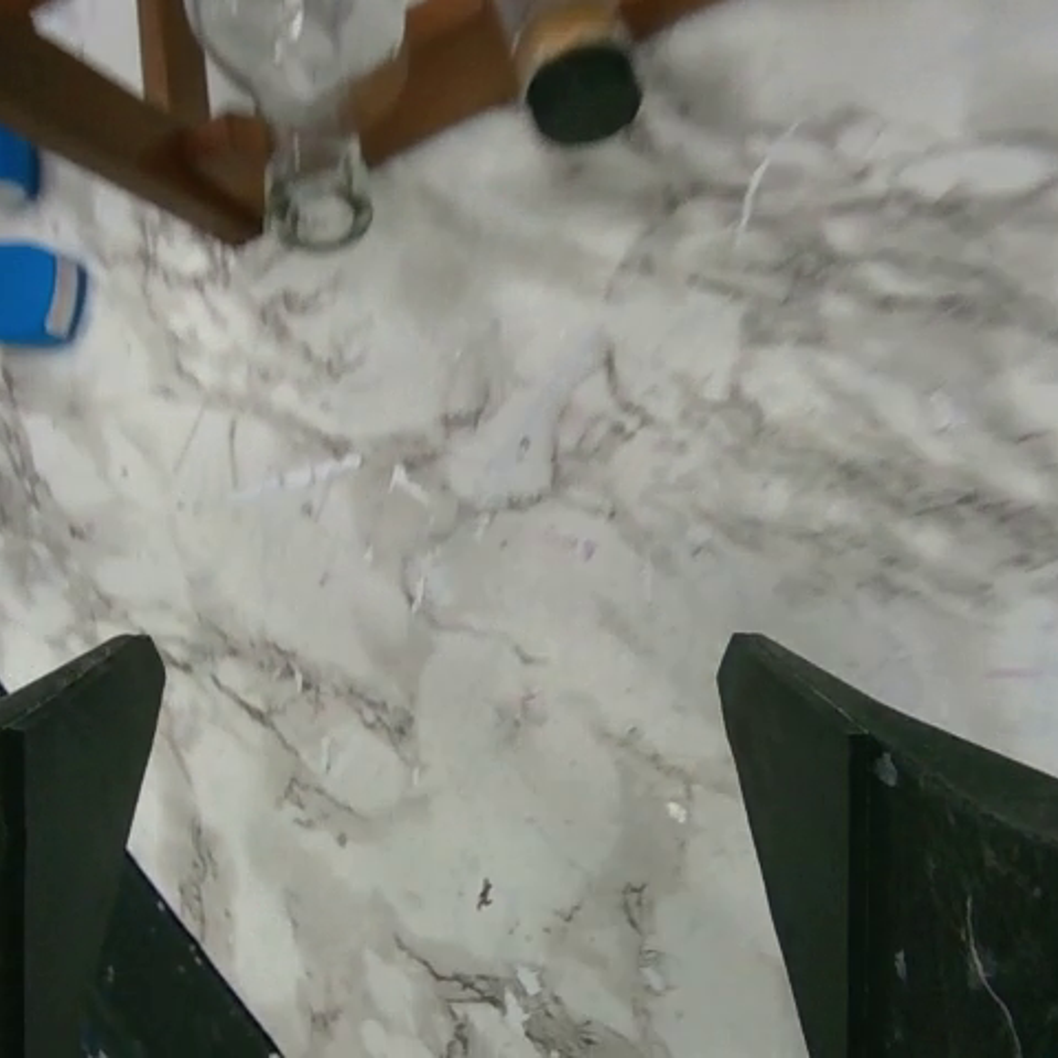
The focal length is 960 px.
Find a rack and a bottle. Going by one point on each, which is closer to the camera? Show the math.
Rack: pixel (181, 155), depth ≈ 32.0 cm
Bottle: pixel (605, 93), depth ≈ 23.6 cm
Comparison: 23.6 < 32.0
Closer to the camera: bottle
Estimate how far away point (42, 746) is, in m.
0.11
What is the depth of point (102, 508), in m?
0.38
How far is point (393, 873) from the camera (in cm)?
29.8
